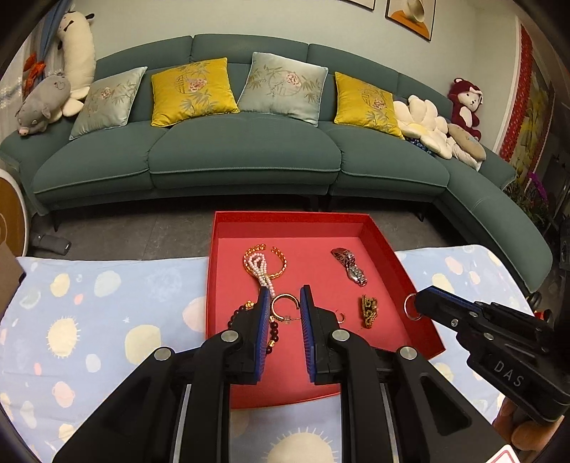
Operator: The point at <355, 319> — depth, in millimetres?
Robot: I'd estimate 252mm.
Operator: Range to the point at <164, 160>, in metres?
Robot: Roughly 0.627m.
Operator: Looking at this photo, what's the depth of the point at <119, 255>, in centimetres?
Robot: Estimated at 70.8cm.
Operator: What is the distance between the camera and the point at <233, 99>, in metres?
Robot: Close to 0.907m.
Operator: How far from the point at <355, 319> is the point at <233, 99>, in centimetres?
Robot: About 108.3cm.
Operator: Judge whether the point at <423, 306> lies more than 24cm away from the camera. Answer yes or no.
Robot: No.
